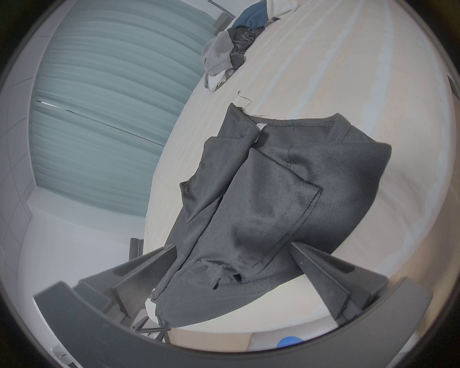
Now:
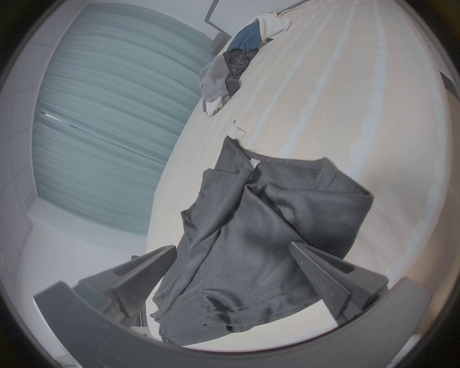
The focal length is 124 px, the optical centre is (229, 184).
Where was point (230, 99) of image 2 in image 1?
[234, 73]
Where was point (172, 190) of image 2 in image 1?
[171, 168]
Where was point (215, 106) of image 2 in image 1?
[218, 81]
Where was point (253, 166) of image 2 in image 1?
[259, 128]
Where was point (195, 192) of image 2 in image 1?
[195, 164]
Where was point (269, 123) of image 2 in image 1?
[277, 90]
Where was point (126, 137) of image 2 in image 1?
[124, 119]
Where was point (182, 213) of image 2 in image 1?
[181, 184]
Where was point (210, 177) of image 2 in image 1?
[212, 146]
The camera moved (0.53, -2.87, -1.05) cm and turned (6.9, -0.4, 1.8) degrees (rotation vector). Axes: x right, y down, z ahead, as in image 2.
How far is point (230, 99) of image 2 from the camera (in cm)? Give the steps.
Match in image 1: (234, 73)
Lens distortion: too large to triangulate
Depth ≈ 35.1 cm
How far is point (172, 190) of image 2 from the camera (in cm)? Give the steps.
Match in image 1: (171, 168)
Lens distortion: small
Corrected for the turn = (171, 168) rotated by (-6.9, 0.4, -1.8) degrees = (172, 185)
Disparity in y = 185 - 190 = -5 px, too small to triangulate
Depth ≈ 54.6 cm
